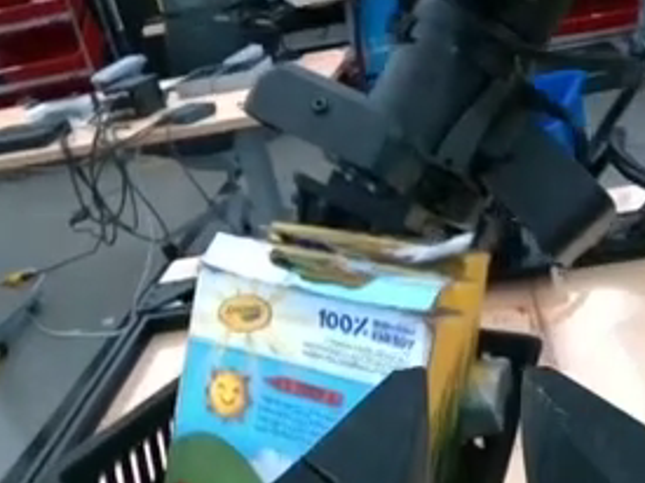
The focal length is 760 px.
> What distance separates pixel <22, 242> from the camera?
383.1 cm.
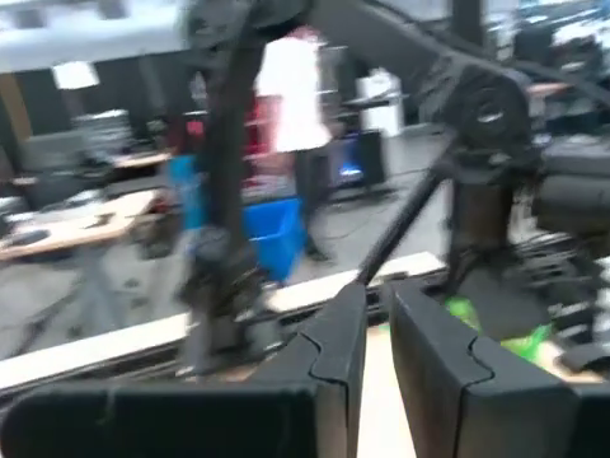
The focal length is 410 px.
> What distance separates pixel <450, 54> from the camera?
29.3 cm.
